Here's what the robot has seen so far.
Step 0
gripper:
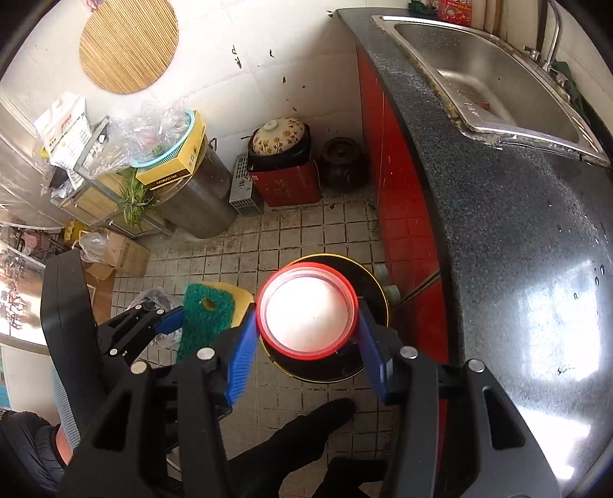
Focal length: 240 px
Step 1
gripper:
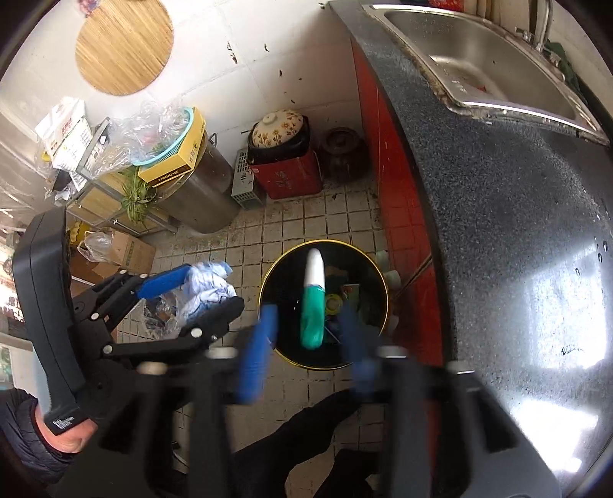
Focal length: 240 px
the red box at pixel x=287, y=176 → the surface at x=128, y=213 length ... 70.1 cm
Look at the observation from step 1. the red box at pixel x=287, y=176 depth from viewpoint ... 91.5 cm
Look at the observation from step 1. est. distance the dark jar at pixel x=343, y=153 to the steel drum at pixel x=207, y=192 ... 57.5 cm
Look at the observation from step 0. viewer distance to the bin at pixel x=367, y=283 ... 43.4 cm
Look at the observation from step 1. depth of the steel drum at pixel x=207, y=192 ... 90.1 cm
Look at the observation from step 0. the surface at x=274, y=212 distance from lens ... 108.4 cm
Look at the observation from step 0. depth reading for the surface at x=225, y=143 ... 98.3 cm
